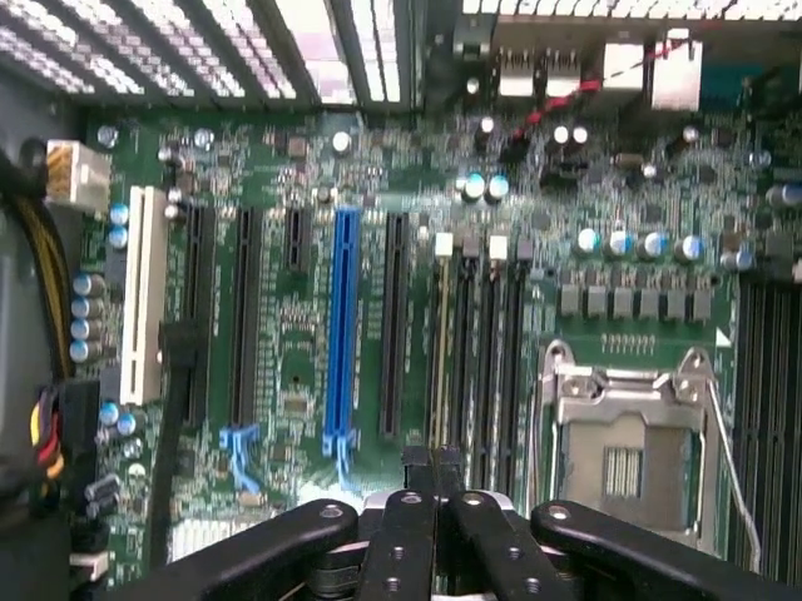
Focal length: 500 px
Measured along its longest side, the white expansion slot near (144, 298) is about 0.087 m.
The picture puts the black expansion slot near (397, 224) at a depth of 0.199 m.
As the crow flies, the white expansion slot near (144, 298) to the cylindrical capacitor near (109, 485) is 0.082 m.
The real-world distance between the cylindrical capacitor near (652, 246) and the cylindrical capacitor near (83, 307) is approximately 0.233 m.
